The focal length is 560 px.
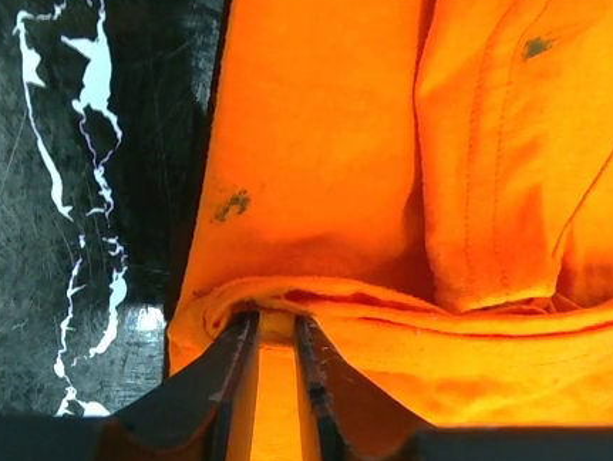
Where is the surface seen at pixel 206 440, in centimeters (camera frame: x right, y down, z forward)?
(-1.2, 2.5, 6.5)

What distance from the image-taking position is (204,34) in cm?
12.1

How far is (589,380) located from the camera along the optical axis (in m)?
0.22

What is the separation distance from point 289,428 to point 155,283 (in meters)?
0.07

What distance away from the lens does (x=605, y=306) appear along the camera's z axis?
0.19 meters

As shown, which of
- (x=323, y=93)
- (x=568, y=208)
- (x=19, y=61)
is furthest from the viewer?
(x=568, y=208)

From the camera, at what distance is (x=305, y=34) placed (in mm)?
126

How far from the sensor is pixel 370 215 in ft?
0.50

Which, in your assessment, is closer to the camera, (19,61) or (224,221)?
(19,61)

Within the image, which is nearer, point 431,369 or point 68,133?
point 68,133

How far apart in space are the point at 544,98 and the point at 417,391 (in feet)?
0.32

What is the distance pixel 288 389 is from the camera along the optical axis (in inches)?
6.49

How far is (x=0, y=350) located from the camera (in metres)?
0.13

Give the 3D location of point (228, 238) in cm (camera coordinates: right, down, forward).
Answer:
(-2.0, 0.2, 14.0)

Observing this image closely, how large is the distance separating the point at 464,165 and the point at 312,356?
0.07 meters

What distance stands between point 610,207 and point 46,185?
16.8 centimetres

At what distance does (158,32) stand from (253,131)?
30mm

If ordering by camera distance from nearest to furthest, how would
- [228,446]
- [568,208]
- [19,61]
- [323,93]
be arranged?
[228,446] < [19,61] < [323,93] < [568,208]

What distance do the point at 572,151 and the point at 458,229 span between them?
4.1 cm

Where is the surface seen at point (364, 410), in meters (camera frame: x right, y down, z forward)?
(0.009, 0.027, 0.082)

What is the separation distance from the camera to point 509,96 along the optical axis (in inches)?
5.75

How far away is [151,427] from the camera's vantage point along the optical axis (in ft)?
0.23

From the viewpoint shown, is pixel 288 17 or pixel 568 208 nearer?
pixel 288 17
